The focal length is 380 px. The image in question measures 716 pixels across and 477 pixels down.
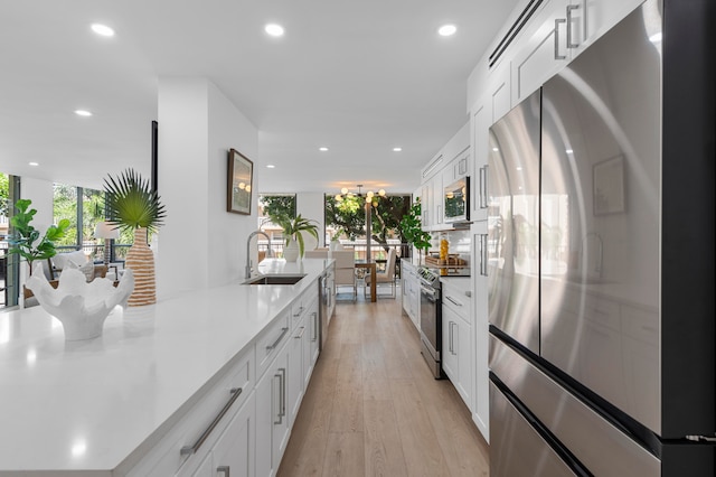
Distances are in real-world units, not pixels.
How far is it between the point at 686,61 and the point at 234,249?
3087 mm

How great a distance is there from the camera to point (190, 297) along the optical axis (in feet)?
7.33

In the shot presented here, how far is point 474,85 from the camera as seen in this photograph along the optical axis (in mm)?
2484

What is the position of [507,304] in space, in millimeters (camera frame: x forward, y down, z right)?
(1430, 247, 564)

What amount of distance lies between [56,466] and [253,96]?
2.84m

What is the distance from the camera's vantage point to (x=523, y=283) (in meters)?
1.31

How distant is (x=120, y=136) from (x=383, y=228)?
6.51 metres

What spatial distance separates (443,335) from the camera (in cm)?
320

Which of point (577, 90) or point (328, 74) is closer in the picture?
point (577, 90)

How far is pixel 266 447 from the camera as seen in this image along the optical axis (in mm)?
1552

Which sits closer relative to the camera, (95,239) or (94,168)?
(94,168)

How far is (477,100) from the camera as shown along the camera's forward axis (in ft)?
7.97

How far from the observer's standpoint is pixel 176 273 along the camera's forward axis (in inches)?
106

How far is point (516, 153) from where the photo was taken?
4.47 feet

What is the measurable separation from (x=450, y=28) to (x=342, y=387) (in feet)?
8.59

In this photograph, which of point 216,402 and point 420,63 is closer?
point 216,402

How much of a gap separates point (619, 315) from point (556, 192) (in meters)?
0.39

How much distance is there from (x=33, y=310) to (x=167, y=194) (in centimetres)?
113

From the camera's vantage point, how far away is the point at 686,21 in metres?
0.72

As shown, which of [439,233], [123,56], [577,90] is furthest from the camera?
[439,233]

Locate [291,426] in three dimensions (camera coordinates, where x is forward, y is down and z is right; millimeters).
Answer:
(2137, 1058, -376)

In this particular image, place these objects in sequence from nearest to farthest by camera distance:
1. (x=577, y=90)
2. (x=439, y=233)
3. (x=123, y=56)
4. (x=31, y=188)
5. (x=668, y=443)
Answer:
(x=668, y=443)
(x=577, y=90)
(x=123, y=56)
(x=439, y=233)
(x=31, y=188)

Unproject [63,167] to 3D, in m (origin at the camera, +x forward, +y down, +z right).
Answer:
(6.07, -1.14, -4.73)
